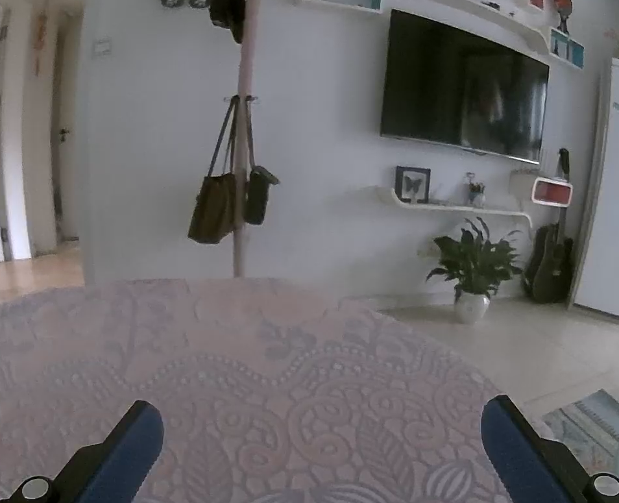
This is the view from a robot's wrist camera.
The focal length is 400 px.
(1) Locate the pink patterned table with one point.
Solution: 220,447
